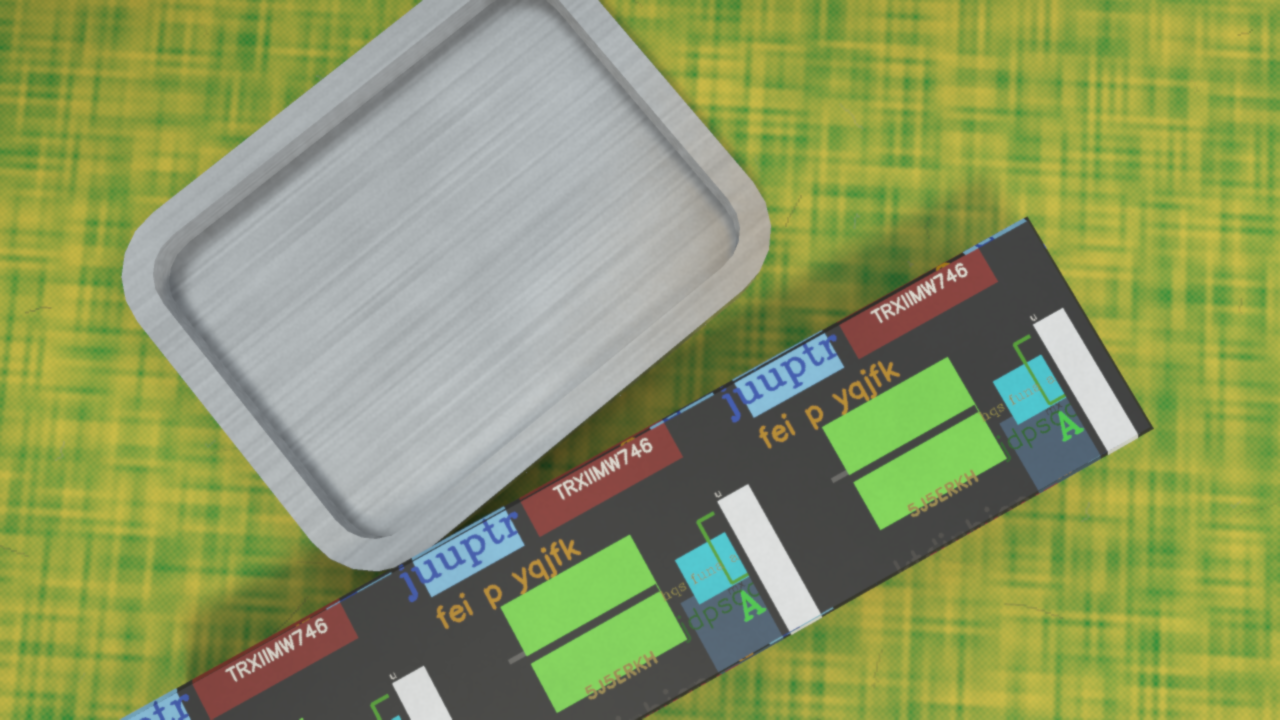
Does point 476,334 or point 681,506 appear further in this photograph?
point 476,334

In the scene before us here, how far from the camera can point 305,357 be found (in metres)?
0.251

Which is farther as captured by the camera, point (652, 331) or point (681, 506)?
point (652, 331)

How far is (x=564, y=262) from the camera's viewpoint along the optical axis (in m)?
0.253

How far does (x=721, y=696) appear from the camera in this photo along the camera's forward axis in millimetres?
247

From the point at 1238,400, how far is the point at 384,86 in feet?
0.670

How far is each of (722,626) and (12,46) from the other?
8.14 inches

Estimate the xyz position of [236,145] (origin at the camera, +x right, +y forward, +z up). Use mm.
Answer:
(-92, 259, 49)

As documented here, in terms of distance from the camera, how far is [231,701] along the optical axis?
0.212m

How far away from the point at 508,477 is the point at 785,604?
0.065 metres

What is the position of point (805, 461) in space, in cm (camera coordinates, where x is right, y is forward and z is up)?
(3.2, 21.6, -1.9)

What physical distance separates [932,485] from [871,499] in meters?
0.012

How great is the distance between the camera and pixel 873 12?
262mm

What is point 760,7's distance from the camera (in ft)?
0.859

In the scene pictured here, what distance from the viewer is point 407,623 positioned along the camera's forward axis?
213mm

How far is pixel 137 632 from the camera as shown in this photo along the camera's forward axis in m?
0.249
